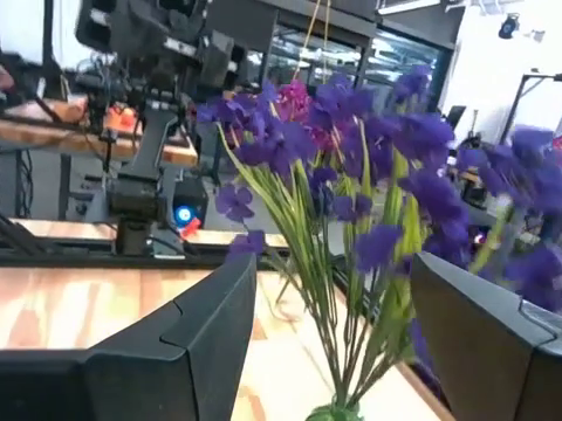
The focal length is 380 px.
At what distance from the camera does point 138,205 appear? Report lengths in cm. ~62.0 centimetres.
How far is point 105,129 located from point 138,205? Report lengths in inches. ~47.0 inches.
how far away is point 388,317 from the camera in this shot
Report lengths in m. ~0.239 metres.
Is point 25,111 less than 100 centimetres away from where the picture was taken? Nope.
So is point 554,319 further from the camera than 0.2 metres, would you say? Nope.
